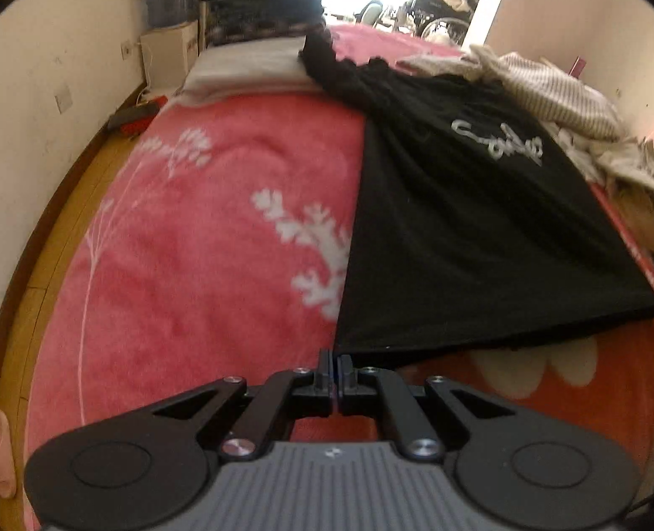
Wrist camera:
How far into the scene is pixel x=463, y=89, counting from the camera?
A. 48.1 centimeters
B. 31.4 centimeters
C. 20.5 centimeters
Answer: A
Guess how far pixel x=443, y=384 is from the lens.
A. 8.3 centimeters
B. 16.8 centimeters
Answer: A
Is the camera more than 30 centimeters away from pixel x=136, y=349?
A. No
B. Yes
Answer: A
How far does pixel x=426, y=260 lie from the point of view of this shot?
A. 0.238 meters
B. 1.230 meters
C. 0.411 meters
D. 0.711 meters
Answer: A
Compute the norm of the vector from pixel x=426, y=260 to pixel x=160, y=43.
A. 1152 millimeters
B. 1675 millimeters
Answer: B
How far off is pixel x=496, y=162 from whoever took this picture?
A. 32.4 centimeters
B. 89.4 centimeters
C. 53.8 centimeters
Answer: A
